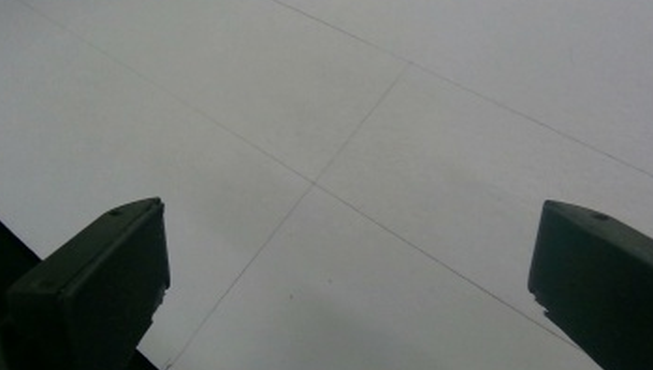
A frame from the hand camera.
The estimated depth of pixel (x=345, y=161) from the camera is 21.0 centimetres.
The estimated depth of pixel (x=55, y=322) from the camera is 5.5 centimetres.
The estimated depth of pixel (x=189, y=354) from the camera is 17.3 centimetres.
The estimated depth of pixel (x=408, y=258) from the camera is 18.7 centimetres.
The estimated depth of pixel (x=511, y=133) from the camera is 21.2 centimetres.
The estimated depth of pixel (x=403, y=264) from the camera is 18.6 centimetres.
